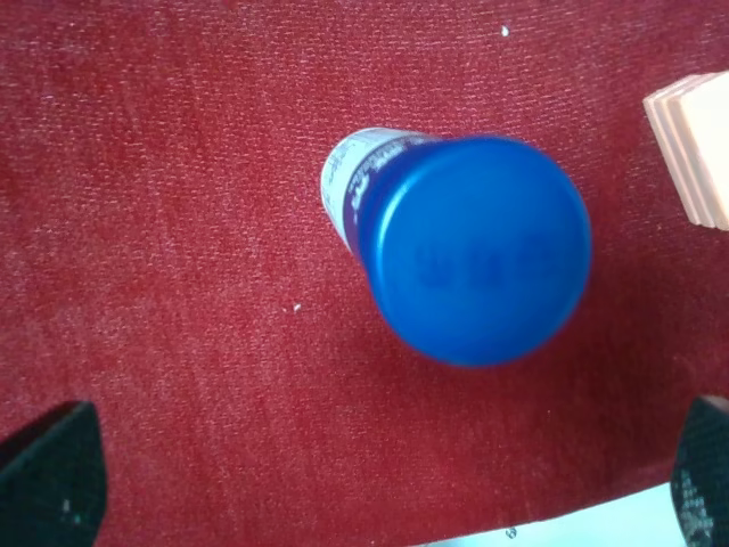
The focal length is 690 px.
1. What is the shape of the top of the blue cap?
The top of the blue cap is round.
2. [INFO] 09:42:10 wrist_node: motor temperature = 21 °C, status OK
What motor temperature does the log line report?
The log line reports a motor temperature of 21 °C.
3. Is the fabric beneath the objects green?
No, it is red.
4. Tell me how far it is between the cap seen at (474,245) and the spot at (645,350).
244mm.
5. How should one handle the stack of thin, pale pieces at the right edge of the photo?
Grip its sides, keeping the pieces together.
